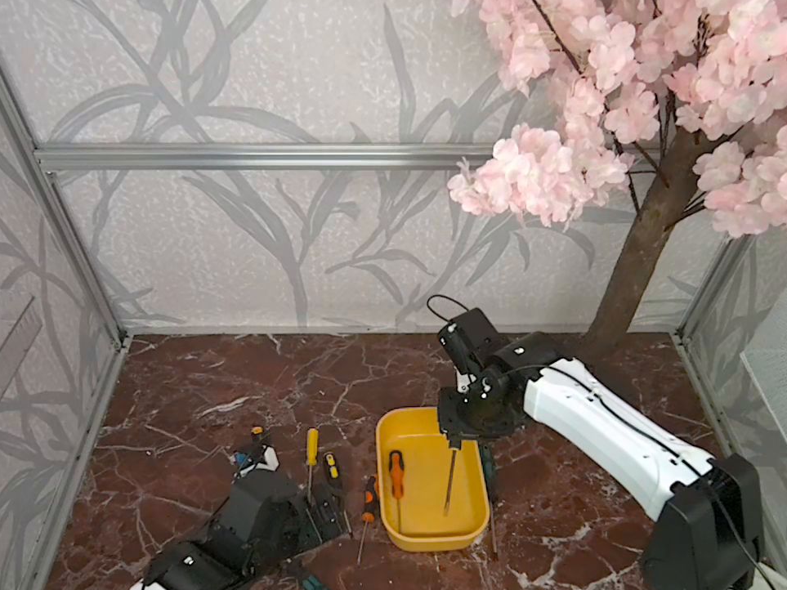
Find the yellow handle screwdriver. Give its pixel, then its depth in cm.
(312, 440), 104.7 cm
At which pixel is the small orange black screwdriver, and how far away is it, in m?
(371, 486), 0.985 m
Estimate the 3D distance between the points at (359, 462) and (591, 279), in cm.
58.8
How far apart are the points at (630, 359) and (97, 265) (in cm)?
104.3
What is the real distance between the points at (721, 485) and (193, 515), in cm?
75.5
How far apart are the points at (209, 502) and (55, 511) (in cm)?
28.1
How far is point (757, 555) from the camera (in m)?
0.536
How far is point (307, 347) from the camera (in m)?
1.216
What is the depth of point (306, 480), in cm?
100.5
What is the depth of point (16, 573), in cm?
94.4
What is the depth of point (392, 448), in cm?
103.7
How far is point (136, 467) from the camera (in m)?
1.034
